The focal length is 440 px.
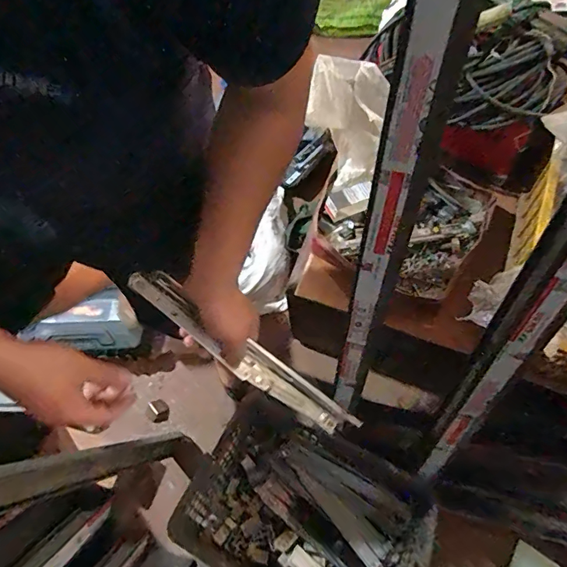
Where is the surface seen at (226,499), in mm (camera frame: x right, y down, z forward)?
(-136, 509, 1093)

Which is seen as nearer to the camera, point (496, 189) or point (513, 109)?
point (513, 109)

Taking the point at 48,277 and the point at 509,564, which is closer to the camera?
the point at 48,277

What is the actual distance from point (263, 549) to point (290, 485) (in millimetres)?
139

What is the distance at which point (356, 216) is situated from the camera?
961 mm

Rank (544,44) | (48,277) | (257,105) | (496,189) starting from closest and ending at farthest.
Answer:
(257,105), (48,277), (544,44), (496,189)

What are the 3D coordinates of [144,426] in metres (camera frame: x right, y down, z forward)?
(-0.375, 0.381, 1.220)

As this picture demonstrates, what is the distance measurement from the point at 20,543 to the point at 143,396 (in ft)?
1.315

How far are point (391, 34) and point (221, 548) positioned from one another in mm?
1175

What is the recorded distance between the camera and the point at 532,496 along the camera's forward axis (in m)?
1.091

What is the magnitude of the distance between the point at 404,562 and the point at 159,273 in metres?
0.832

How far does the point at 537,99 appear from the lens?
786 millimetres

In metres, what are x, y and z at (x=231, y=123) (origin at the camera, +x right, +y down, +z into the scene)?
(-0.054, -0.165, 0.436)

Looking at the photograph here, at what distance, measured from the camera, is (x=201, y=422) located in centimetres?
121.7

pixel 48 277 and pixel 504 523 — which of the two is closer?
pixel 48 277

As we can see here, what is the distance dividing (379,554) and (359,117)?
92.7 centimetres

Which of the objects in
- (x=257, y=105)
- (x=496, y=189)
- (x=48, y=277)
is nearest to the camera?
(x=257, y=105)

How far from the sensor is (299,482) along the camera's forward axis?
3.489 feet

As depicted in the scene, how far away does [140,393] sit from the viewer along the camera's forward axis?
4.061ft

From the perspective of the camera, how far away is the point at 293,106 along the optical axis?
419 mm

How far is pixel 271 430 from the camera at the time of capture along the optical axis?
1122 mm

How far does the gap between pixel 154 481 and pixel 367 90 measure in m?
1.092

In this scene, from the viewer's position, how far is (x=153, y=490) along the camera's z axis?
1187mm
